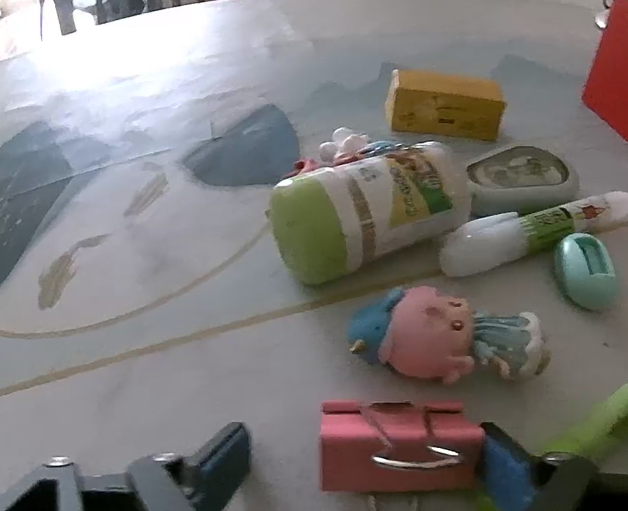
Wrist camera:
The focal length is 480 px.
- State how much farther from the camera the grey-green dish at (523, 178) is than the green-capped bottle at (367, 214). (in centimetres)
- Looks like 6.1 cm.
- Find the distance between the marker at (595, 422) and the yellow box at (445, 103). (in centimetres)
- The distance is about 22.0 cm.
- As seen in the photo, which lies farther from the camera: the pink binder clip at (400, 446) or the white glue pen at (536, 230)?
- It's the white glue pen.
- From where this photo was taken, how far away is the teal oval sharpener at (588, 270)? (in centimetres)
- 19.6 cm or so.
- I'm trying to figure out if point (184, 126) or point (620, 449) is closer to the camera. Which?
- Point (620, 449), by the look of it.
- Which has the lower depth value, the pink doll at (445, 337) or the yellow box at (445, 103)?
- The pink doll.
